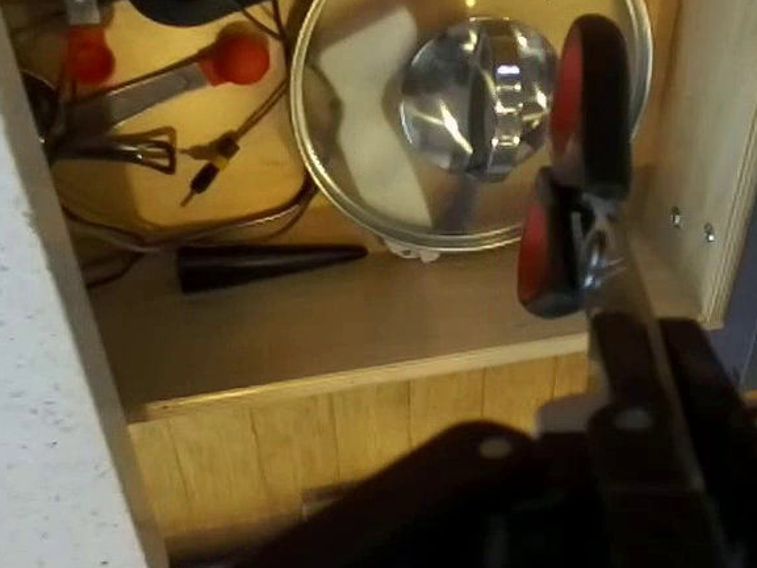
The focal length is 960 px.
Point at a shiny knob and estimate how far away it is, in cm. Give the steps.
Location: (465, 100)
Endpoints: (457, 175), (490, 17)
Size in pixels = sqrt((490 - 457)^2 + (175 - 17)^2) = 161 px
Physical size ≈ 7.6 cm
Depth = focal length * physical size / size in pixels = 960 * 7.6 / 161 = 45.3 cm
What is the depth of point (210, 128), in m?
0.462
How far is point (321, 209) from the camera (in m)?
0.507
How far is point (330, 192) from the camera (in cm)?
46.9
